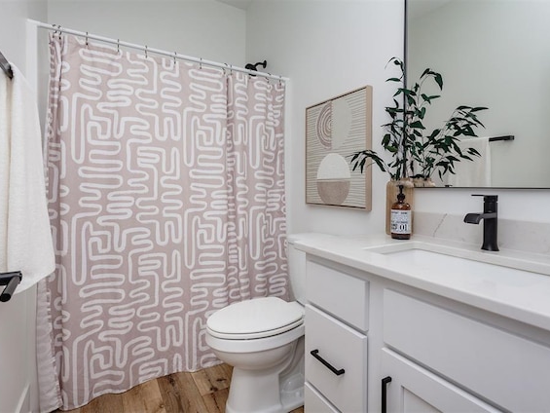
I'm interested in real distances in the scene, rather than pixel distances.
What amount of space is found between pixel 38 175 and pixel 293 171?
55.5 inches

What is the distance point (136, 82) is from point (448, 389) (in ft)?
5.99

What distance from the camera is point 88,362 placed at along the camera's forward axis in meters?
1.58

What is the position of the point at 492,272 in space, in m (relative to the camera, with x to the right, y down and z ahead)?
(0.63, 0.19, 0.90)

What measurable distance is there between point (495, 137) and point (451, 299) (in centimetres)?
71

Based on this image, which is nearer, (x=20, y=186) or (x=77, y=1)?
(x=20, y=186)

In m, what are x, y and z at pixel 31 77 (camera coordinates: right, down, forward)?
(-1.12, -0.59, 1.42)

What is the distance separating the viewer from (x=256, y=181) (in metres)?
2.02

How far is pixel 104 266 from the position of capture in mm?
1612

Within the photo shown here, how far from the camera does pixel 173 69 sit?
1.75 metres

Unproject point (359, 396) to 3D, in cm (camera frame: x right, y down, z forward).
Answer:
(23, 52, 86)

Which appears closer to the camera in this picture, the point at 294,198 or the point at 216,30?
the point at 294,198

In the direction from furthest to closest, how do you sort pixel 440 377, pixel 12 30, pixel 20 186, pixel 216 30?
pixel 216 30 → pixel 12 30 → pixel 20 186 → pixel 440 377

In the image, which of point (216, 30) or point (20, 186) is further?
point (216, 30)

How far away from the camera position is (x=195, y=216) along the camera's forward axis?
1.83 meters

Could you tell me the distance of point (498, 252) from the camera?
962 mm

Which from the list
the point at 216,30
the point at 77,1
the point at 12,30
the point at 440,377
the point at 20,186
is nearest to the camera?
the point at 440,377

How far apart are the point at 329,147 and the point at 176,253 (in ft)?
3.48

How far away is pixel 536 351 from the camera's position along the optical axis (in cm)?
51

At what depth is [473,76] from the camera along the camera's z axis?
1.12 meters

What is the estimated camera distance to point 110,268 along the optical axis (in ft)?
5.34

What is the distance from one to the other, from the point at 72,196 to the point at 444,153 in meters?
1.68

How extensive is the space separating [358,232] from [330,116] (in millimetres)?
665
